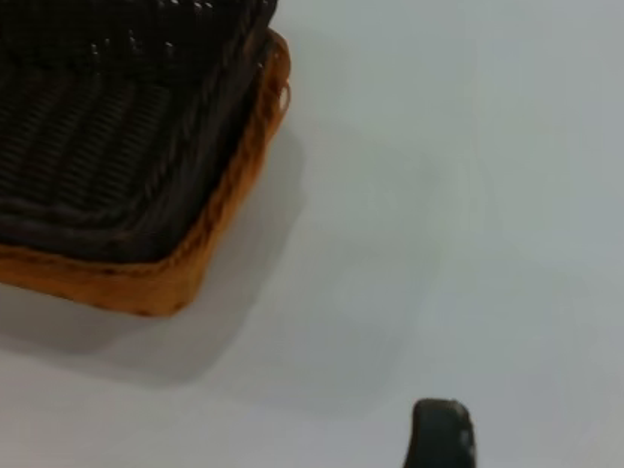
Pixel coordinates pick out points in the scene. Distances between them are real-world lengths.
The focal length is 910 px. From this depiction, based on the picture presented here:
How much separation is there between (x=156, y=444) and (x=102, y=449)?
29 mm

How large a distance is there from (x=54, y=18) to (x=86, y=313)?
21.6 cm

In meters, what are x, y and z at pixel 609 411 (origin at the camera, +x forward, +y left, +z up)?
(0.506, -0.166, -0.100)

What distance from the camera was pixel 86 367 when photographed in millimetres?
539

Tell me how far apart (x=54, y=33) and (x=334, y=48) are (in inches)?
7.76

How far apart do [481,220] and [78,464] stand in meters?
0.279

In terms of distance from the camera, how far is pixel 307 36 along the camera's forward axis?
0.676m

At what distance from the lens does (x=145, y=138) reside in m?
0.614

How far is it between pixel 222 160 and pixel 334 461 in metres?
0.181

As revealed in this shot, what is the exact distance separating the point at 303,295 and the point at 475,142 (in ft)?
0.537

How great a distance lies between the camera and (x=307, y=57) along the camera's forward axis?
665 millimetres

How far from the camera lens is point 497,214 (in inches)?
22.86

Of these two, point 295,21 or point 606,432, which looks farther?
point 295,21

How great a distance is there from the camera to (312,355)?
1.749 ft

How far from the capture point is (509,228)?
0.575 meters

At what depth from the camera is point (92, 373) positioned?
21.12 inches

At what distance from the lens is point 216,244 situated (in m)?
0.525

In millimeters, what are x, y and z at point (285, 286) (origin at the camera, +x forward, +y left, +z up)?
(558, 16, -32)

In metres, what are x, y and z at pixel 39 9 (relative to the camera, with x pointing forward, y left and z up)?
(0.635, 0.187, 0.155)
